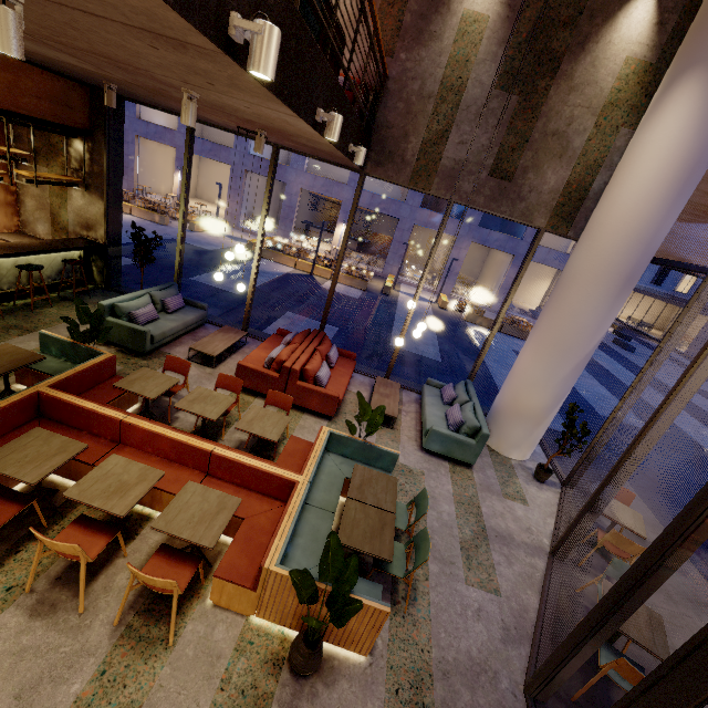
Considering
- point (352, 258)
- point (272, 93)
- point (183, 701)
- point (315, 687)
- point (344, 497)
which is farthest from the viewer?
point (352, 258)

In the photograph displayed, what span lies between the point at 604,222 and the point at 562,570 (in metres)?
5.71

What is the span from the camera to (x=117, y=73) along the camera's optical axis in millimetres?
4406

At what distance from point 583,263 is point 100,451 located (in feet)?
26.4

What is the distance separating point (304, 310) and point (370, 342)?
3.05 meters

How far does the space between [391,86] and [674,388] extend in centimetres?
703

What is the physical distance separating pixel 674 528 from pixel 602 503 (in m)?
2.55

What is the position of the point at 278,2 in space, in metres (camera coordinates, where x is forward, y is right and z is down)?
(2.40, -0.51, -2.38)

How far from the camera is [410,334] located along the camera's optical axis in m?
15.0

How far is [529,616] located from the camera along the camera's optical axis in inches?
178

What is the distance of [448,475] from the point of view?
661cm

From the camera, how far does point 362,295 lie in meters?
18.6

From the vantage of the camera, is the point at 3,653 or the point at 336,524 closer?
the point at 3,653

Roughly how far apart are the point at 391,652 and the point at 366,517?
1306 mm

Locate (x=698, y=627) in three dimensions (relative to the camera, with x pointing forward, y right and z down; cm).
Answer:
(511, 497, 395)

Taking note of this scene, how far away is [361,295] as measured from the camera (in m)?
18.5

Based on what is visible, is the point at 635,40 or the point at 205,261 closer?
the point at 635,40

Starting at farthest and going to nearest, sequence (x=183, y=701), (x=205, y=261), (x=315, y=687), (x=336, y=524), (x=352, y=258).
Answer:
(x=352, y=258) → (x=205, y=261) → (x=336, y=524) → (x=315, y=687) → (x=183, y=701)

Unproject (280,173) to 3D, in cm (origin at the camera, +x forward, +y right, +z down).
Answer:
(2372, -493, -1212)

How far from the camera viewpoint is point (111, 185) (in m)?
8.69

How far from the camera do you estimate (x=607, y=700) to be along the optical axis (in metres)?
3.88

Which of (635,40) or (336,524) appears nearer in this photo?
(336,524)

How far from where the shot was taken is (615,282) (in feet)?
20.2
